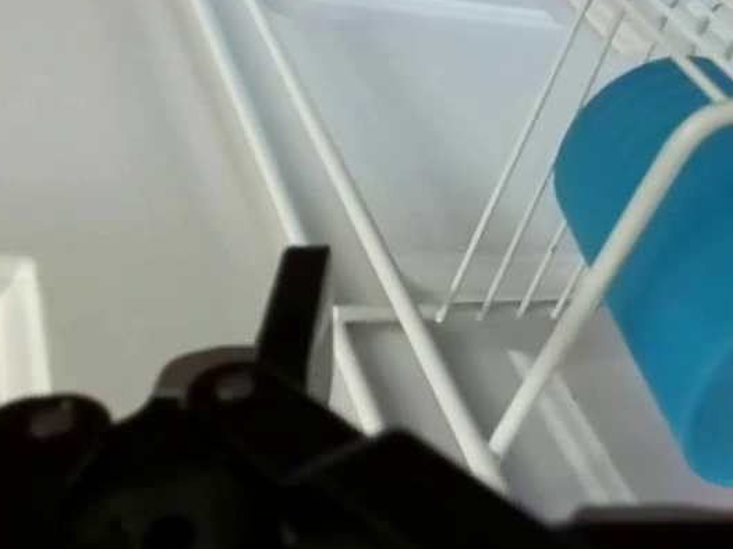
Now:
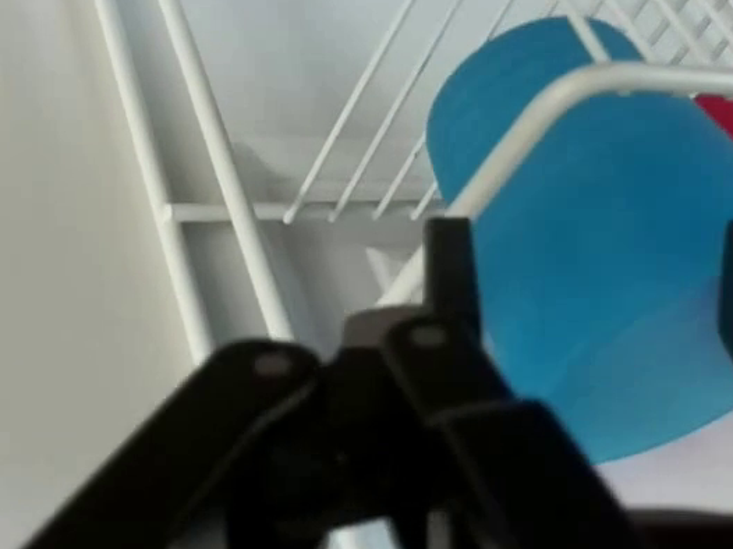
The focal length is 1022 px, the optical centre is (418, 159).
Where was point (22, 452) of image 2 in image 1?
hidden
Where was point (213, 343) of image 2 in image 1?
[384, 424]
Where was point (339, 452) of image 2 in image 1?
on the gripper
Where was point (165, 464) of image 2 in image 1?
on the gripper
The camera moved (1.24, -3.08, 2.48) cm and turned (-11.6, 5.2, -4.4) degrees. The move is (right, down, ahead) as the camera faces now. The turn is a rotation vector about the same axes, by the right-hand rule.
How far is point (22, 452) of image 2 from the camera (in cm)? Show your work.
Same point in image 1: hidden, so can't triangulate
Depth ≈ 20.6 cm
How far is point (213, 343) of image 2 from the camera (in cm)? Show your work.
Same point in image 1: (384, 424)
Lens distortion: small
Without the rotation = (384, 424) rotated by (11.6, -5.2, 4.4) degrees = (281, 206)
Disparity in y = 206 - 343 = -137 px
Pixels from centre = 206 - 159 = 47 px
Depth = (focal length * move down - pixels from centre * move ahead) / disparity = (1022 * (-3.08) - 47 * 2.48) / (-137) = (-3147.76 - 116.56) / (-137) = -3264.32 / (-137) = 23.8 cm
